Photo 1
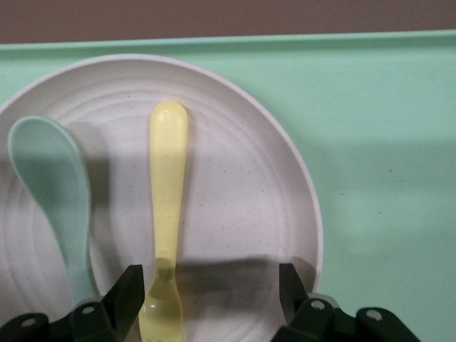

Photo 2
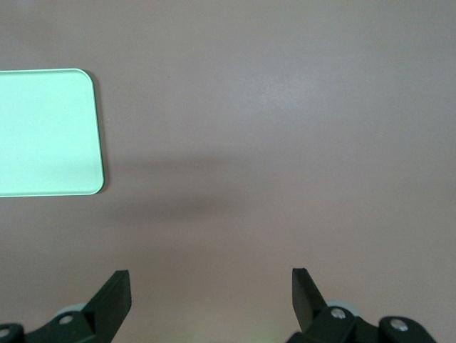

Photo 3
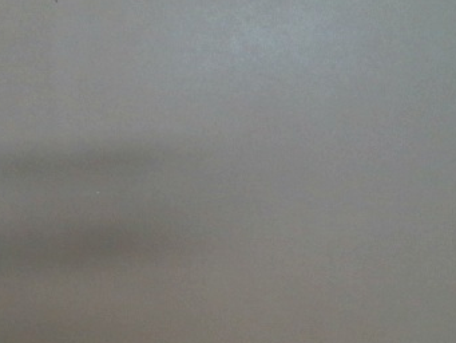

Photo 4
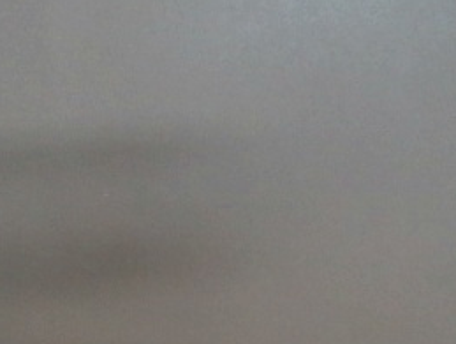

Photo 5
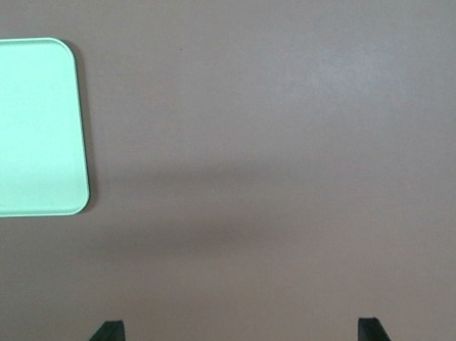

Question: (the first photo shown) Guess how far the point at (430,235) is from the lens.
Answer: Roughly 6.6 inches.

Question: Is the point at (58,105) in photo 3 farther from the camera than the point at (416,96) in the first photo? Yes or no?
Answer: Yes.

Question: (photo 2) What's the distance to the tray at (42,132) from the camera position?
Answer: Roughly 23.2 inches.

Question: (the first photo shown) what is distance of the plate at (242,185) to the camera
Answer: Roughly 6.5 inches.

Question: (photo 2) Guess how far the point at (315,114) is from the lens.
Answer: Roughly 22.6 inches.

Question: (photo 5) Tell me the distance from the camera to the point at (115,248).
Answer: Roughly 25.7 inches.

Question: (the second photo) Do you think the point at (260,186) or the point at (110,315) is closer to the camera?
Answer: The point at (110,315).

